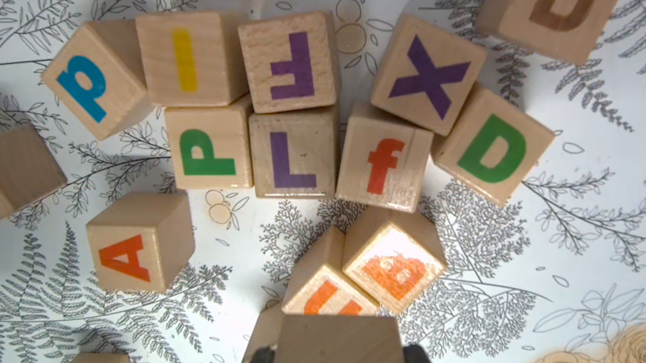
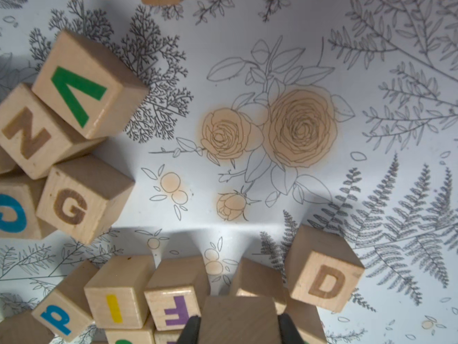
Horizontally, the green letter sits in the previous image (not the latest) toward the right.
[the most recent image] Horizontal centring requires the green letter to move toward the right.
